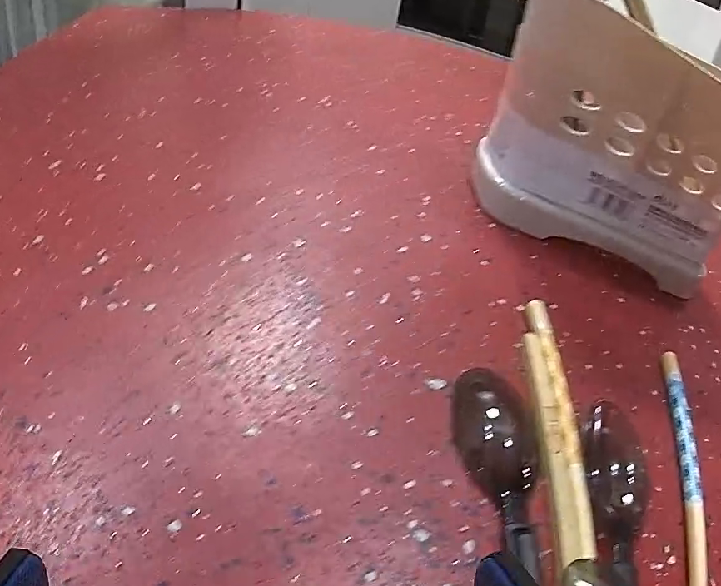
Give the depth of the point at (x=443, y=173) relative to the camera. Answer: 29.6 cm
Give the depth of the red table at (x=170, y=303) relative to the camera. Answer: 17.8 cm
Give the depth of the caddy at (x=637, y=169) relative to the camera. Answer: 23.0 cm
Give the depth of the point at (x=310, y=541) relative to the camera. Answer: 12.6 cm
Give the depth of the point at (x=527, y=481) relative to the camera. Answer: 15.3 cm
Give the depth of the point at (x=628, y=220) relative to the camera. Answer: 25.1 cm
